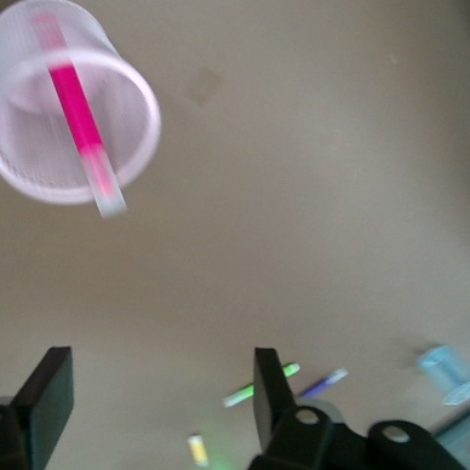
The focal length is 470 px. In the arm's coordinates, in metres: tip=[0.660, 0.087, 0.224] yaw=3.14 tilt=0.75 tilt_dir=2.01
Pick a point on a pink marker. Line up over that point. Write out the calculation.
Pink marker: at (82, 126)
Spot straight below the gripper: (71, 131)
Offset right in the picture: about 0.007 m
Offset up in the picture: about 0.002 m
Picture right, in the arm's axes = (cos(yaw), sin(yaw)) = (cos(3.14), sin(3.14)) = (-1.000, 0.002)
Picture up, in the arm's axes = (-sin(yaw), cos(yaw)) = (-0.002, -1.000)
Move = offset right * picture right + offset up * picture up = 0.007 * (-1.000, 0.002) + 0.002 * (-0.002, -1.000) = (-0.007, -0.002) m
Target = tip + move = (0.660, 0.087) + (-0.007, -0.002) = (0.653, 0.085) m
Distance to move = sqrt((-0.007)^2 + (-0.002)^2) = 0.007 m
Lined up before the move (within 0.02 m)? 0.007 < 0.02, so yes
